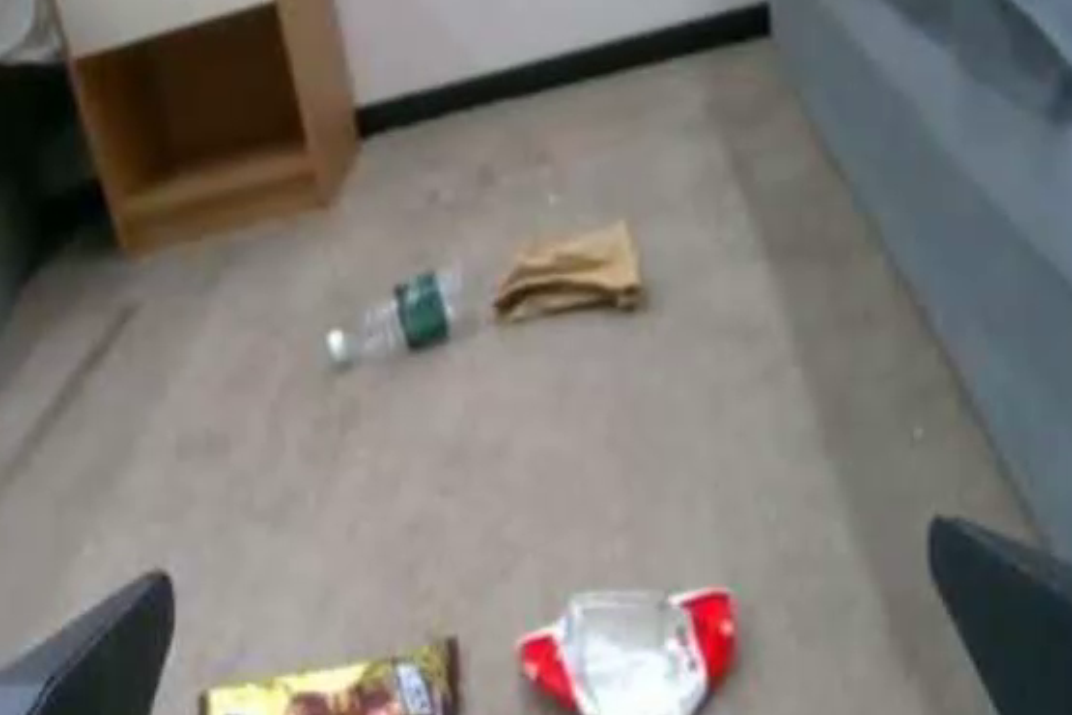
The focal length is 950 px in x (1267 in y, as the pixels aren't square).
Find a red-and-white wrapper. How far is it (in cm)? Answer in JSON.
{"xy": [630, 661], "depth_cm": 68.0}
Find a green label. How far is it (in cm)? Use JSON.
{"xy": [418, 298], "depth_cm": 116.4}
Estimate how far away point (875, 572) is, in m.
0.728
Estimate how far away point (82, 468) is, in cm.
117.3
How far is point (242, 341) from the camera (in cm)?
133.7
